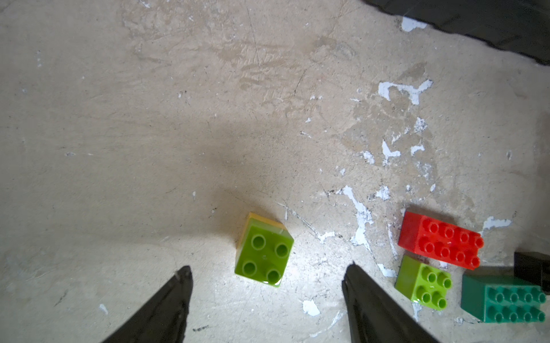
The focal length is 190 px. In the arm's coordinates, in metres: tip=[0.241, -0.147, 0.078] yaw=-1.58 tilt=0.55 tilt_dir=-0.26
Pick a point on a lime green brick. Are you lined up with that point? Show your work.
Lime green brick: at (424, 283)
Where the gripper would land: (265, 253)
Gap right in the image ~ 0.139 m
Gap up in the image ~ -0.039 m
Image right, in the arm's axes = (cos(yaw), sin(yaw)) = (cos(-1.58), sin(-1.58)) = (-0.009, -1.000)
Image up, in the arm's axes = (-sin(yaw), cos(yaw)) = (1.000, -0.009)
Move = gap right * image right + gap up * image up = 0.139 * (-0.009, -1.000) + (-0.039) * (1.000, -0.009) = (-0.040, -0.139) m
Goal = tip + move = (0.241, -0.147) + (-0.040, -0.139) = (0.201, -0.286) m
Distance to move = sqrt((-0.040)**2 + (-0.139)**2) = 0.145 m
Lined up (within 0.02 m)? 0.145 >= 0.02, so no
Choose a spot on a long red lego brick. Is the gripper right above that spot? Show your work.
Long red lego brick: at (432, 238)
Where the gripper would land: (265, 253)
Gap right in the image ~ 0.148 m
Gap up in the image ~ -0.003 m
Image right, in the arm's axes = (cos(yaw), sin(yaw)) = (cos(-1.58), sin(-1.58)) = (-0.009, -1.000)
Image up, in the arm's axes = (-sin(yaw), cos(yaw)) = (1.000, -0.009)
Move = gap right * image right + gap up * image up = 0.148 * (-0.009, -1.000) + (-0.003) * (1.000, -0.009) = (-0.004, -0.148) m
Goal = tip + move = (0.241, -0.147) + (-0.004, -0.148) = (0.237, -0.295) m
Distance to move = sqrt((-0.004)**2 + (-0.148)**2) = 0.148 m
Lined up (within 0.02 m)? 0.148 >= 0.02, so no
